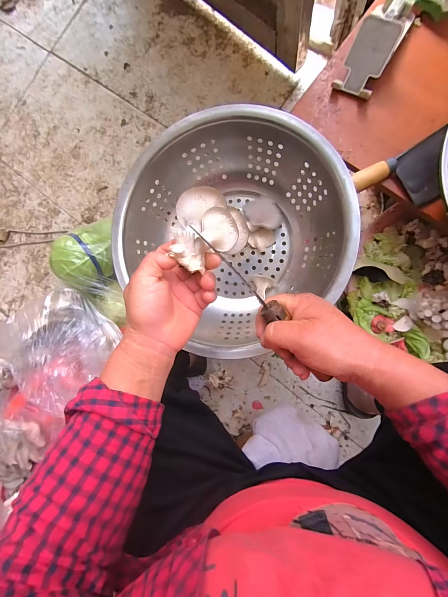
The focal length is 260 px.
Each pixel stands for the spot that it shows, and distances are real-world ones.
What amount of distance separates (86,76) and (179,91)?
1.033 feet

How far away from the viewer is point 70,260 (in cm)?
59.6

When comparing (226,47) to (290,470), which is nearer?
(290,470)

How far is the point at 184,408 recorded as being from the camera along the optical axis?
0.428 m

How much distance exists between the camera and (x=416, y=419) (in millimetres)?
210

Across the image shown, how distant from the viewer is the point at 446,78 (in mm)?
414

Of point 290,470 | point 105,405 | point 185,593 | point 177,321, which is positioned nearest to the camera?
point 185,593

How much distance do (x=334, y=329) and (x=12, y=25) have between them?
138.4 centimetres

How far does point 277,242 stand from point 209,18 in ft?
2.567

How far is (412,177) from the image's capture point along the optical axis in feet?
1.403

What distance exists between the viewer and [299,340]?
0.232 metres

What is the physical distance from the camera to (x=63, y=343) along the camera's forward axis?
504 mm

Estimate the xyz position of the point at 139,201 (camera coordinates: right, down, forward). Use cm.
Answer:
(-14.1, -16.0, 43.7)

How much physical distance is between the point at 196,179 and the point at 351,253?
299 millimetres

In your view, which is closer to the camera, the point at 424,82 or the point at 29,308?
the point at 424,82

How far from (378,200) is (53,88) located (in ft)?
3.469

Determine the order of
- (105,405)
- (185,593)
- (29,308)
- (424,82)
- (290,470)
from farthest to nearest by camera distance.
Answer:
(29,308) > (424,82) > (290,470) > (105,405) > (185,593)

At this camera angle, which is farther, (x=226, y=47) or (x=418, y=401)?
(x=226, y=47)

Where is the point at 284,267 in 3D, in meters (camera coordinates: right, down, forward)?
(0.109, -0.057, 0.481)

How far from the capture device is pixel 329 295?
36.0 centimetres

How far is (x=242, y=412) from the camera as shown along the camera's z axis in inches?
28.02

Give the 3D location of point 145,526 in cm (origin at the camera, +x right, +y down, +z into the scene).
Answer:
(-8.8, 25.7, 29.7)

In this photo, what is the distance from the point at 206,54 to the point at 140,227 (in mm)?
677
